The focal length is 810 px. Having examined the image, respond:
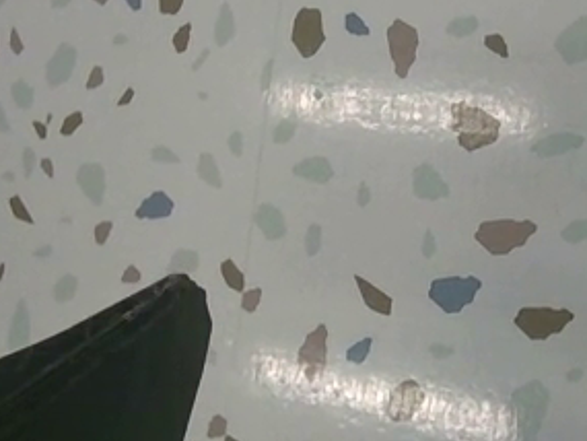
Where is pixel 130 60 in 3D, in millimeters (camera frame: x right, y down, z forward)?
(-67, -68, 357)

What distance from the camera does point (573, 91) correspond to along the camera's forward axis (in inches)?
9.88

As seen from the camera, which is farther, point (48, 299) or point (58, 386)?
point (48, 299)

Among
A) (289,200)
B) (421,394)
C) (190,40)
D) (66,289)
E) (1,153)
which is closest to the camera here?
(421,394)

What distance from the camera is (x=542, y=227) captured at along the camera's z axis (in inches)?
10.05

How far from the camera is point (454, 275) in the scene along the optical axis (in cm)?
27.2

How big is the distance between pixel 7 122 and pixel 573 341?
0.276m

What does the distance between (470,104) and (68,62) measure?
192 millimetres

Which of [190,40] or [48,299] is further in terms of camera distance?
[48,299]

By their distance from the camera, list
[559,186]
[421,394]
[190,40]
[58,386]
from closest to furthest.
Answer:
1. [58,386]
2. [559,186]
3. [421,394]
4. [190,40]

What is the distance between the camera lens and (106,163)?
0.362 metres

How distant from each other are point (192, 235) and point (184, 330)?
0.193 m

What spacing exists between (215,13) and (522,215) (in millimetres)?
152

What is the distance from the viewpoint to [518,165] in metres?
0.261

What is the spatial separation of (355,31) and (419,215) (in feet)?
0.238

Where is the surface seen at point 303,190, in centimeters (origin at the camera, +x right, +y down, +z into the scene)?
(0.4, -1.1, 30.7)

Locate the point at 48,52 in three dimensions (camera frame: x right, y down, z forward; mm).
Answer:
(-108, -75, 384)

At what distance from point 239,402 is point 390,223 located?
3.65 inches

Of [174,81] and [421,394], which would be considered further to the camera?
[174,81]

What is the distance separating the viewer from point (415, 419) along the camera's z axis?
27.8 cm

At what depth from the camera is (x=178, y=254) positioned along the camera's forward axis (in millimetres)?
338

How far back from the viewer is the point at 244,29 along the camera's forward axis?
32.5 centimetres

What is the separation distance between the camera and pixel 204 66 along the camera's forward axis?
0.335 metres
